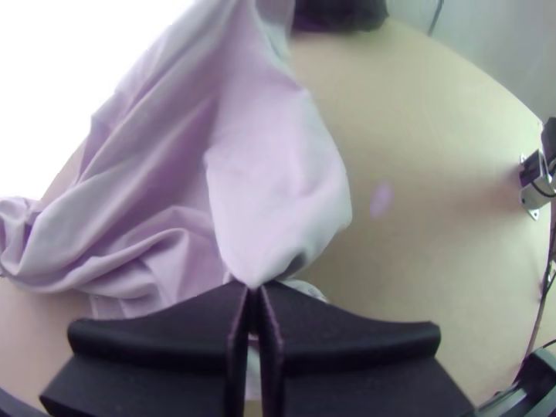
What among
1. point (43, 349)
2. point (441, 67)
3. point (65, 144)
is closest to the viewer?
point (43, 349)

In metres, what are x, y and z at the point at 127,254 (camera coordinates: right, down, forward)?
(-0.146, 0.045, 0.227)

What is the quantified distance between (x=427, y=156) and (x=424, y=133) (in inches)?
1.59

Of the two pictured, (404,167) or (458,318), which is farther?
(404,167)

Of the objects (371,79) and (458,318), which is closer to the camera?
(458,318)

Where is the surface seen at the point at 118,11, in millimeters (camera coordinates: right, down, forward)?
(-290, -381, 334)

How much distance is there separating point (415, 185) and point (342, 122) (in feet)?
0.408

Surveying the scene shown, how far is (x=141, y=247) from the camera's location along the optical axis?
229mm

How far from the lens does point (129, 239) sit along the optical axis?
24.0cm

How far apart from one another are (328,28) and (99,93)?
1.464 ft

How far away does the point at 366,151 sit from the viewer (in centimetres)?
31.7

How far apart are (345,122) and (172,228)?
9.92 inches

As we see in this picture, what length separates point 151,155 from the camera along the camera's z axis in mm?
243

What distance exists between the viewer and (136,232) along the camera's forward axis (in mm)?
243

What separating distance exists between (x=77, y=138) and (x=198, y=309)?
1.456ft

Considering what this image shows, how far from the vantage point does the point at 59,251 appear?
0.685 ft

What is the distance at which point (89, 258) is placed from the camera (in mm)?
224

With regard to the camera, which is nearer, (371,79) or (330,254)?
(330,254)

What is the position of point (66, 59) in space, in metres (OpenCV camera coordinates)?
(-0.363, -0.271, 0.300)

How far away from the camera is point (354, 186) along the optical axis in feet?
0.983

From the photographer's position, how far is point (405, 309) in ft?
0.813

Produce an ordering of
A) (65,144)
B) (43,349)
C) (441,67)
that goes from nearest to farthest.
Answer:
(43,349)
(65,144)
(441,67)

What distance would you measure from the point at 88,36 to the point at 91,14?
0.045 metres
